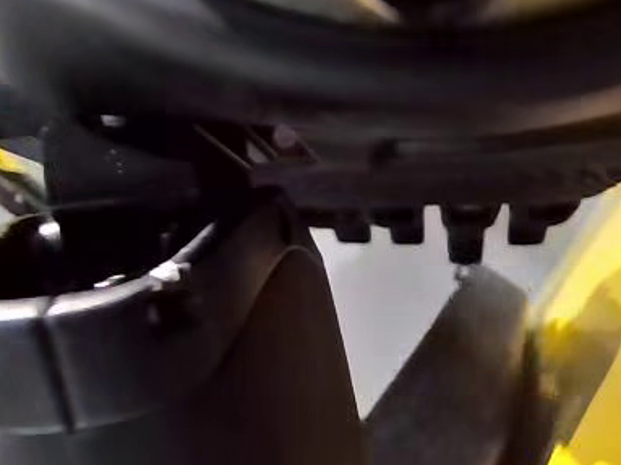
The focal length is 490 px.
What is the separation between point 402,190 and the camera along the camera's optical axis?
7.9 cm

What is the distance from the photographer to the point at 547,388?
161 mm

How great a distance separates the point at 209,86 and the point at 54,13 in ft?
0.058

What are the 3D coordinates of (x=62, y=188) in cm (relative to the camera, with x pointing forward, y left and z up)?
(7.2, 3.3, 0.6)

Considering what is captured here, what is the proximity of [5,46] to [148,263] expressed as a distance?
0.030 m

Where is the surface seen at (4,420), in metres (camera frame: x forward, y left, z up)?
(0.057, 0.033, -0.021)

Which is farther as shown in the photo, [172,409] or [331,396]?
[331,396]

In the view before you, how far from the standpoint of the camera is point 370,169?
0.245 feet

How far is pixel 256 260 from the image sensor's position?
67 millimetres

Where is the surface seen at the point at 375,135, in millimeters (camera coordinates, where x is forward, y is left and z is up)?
(64, -8, 13)

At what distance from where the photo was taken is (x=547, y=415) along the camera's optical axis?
0.149 metres

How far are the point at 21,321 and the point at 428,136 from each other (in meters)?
0.050

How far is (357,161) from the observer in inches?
2.86

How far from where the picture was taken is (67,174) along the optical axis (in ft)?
0.234

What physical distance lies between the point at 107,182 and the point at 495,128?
0.051m

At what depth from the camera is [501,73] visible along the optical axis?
5.4cm

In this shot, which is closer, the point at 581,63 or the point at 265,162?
the point at 581,63

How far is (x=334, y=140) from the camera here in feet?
0.219
